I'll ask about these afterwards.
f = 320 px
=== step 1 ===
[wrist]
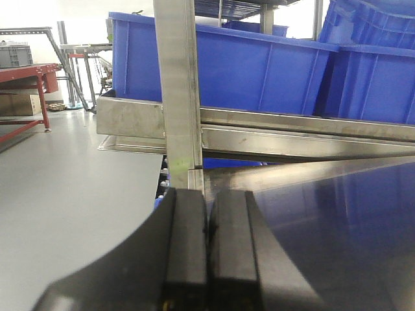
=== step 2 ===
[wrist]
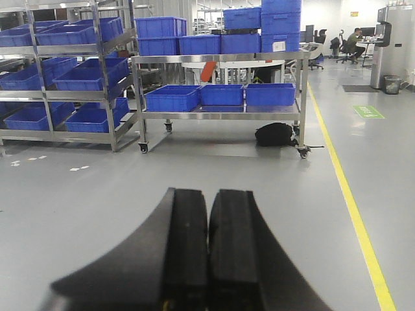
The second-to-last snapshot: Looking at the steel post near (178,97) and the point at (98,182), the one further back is the point at (98,182).
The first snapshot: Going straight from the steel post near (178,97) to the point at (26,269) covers 1136 millimeters.
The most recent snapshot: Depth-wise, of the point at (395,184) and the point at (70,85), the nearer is the point at (395,184).
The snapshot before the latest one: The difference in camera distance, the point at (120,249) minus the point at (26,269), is -1185 millimeters.
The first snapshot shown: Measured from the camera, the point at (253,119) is 598 millimeters away.
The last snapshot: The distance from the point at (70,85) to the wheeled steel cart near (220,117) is 1333 millimeters.
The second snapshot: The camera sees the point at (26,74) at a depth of 3063 millimeters.
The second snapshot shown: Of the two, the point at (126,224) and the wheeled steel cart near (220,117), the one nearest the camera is the point at (126,224).
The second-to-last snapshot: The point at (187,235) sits 87 millimeters from the camera.
